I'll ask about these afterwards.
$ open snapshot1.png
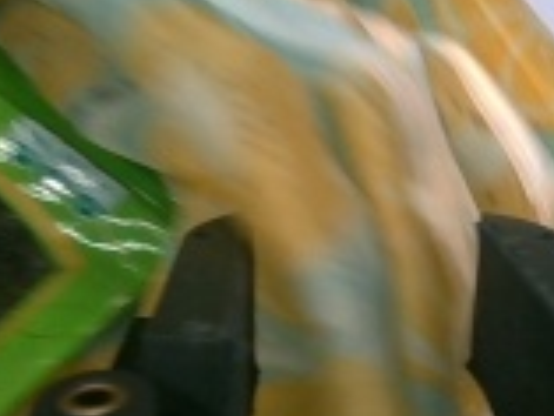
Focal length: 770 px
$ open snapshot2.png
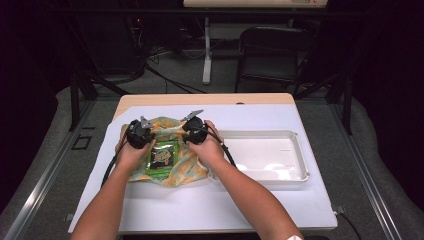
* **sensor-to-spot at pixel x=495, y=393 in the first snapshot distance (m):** 0.087
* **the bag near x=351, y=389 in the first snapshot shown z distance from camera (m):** 0.093
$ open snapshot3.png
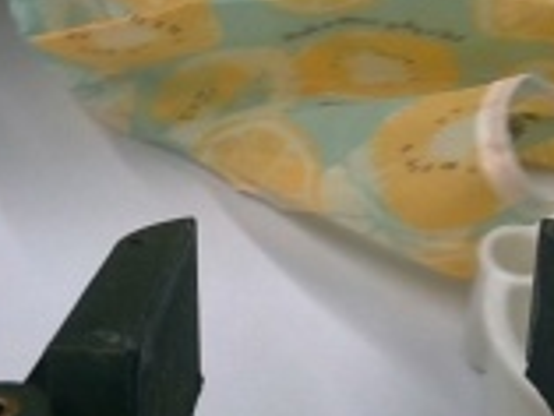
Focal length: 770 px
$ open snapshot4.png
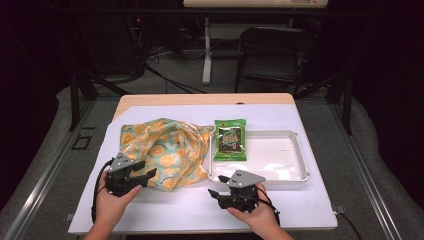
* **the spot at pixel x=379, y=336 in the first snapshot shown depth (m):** 0.096
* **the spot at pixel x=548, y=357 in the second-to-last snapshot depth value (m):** 0.095
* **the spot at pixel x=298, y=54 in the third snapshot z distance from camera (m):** 0.214
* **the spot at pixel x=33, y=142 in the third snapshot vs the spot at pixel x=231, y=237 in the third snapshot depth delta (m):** 0.033
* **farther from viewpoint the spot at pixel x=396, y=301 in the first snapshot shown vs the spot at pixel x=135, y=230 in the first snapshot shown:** spot at pixel x=135, y=230 in the first snapshot shown
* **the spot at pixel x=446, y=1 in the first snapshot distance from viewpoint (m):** 0.162
